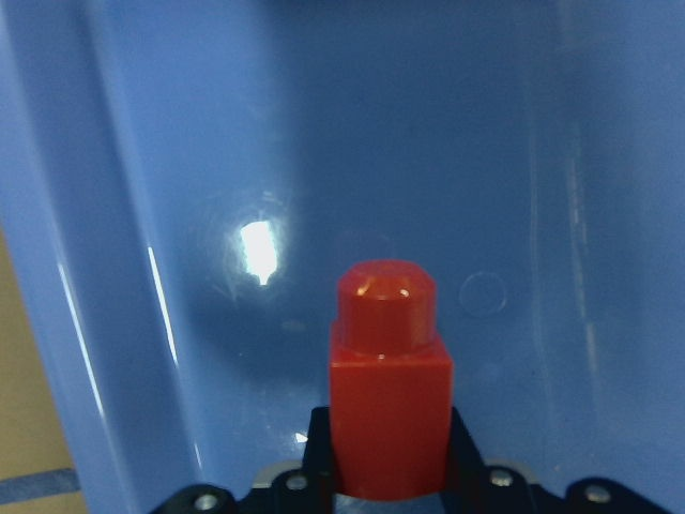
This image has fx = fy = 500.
What's the camera-distance offset of the point at (101, 274) beyond the point at (321, 480)?
Options: 0.6 inches | 1.1 inches
1.1 inches

Give me the range from the camera to the point at (632, 401).
Options: 7.3 inches | 25.9 inches | 11.1 inches | 17.0 inches
7.3 inches

Please report the distance between the lens and the point at (486, 201).
Options: 3.0 inches | 6.5 inches
6.5 inches

What's the camera's distance to the point at (512, 302)?
Options: 14.9 inches | 6.8 inches
6.8 inches

Is the point at (539, 412) in excess of 2.9 inches from the lens?
Options: Yes | No
Yes

